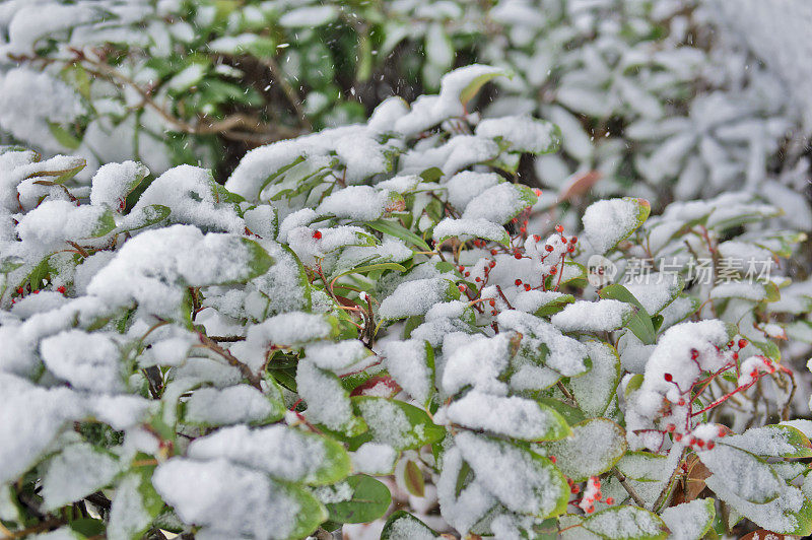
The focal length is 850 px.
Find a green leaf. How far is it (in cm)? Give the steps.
Location: (396, 423)
Edge pixels: (356, 410), (442, 437)
Span in the image = sqrt((442 - 356)^2 + (437 - 410)^2) = 90 px
Actual span: about 3.7 cm
Distance = focal length * actual span / span in the image = 850 * 3.7 / 90 = 34.9 cm
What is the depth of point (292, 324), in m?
0.340
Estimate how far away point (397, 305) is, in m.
0.402
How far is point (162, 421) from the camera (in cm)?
31.0
